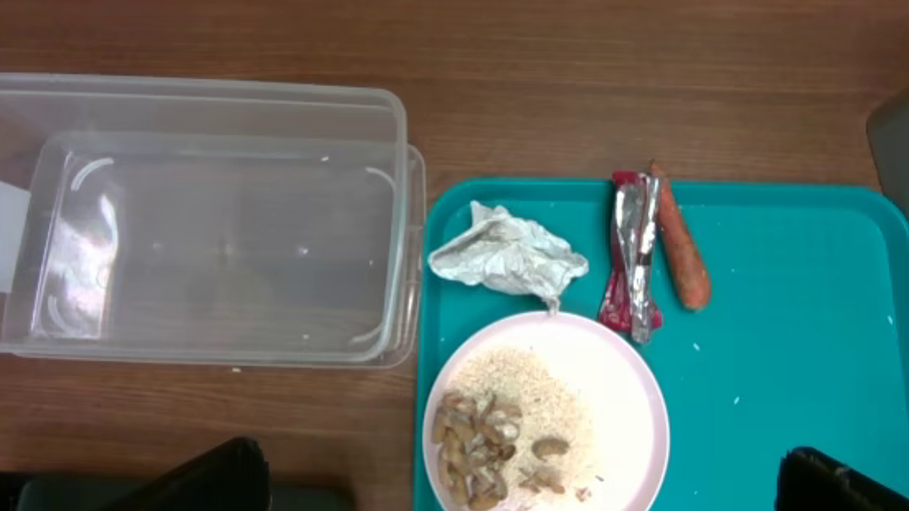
[request] How far does the arm still need to advance before the fingertips are even with the teal tray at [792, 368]? In cm, please.
[reply] 29.3 centimetres
[request] Looking at the image, is the teal tray situated on the gripper's left or right?
[reply] Right
